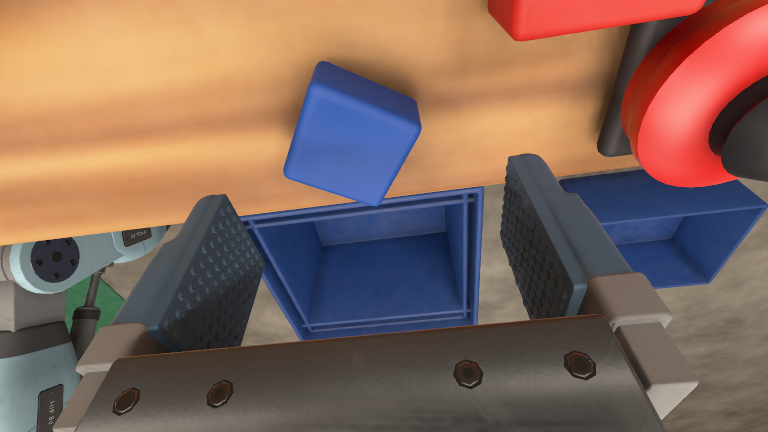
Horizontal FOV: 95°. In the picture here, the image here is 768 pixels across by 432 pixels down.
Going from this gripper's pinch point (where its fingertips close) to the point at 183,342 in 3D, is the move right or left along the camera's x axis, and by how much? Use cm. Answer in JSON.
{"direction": "left", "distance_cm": 4.7}

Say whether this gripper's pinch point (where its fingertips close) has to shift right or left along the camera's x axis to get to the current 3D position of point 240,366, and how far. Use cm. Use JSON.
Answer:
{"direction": "left", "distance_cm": 2.2}

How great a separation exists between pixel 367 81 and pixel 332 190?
5.2 centimetres

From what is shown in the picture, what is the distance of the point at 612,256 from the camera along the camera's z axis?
0.079 meters

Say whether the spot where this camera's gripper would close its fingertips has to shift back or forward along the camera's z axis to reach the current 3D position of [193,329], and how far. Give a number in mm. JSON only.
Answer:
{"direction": "back", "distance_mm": 34}

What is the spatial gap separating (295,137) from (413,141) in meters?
0.050

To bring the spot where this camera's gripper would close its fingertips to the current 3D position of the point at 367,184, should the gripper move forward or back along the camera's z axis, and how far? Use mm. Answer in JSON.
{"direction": "forward", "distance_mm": 36}

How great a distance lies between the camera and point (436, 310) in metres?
1.076

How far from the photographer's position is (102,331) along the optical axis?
83 millimetres

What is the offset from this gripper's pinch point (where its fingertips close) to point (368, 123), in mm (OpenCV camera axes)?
(-2, -38, 15)

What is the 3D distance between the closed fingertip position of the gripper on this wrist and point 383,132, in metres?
0.040

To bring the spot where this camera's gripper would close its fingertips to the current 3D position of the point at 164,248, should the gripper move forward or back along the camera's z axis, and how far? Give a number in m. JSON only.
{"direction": "back", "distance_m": 0.026}

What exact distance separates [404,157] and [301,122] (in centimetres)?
4.6

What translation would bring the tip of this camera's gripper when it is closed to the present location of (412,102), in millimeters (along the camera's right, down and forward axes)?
(18, -52, 32)

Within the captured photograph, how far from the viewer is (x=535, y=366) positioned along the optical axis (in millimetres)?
58

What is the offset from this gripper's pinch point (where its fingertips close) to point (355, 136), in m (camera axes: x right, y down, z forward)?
(-0.007, -0.034, 0.019)

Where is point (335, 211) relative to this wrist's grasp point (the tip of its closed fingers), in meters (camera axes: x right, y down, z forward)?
(-0.105, -0.010, 0.676)

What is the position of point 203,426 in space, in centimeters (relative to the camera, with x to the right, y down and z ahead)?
(-3.0, 3.5, 5.9)

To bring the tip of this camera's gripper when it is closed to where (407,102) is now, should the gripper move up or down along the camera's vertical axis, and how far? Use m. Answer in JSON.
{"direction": "up", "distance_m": 0.051}

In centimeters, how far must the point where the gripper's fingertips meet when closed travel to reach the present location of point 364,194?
4.2
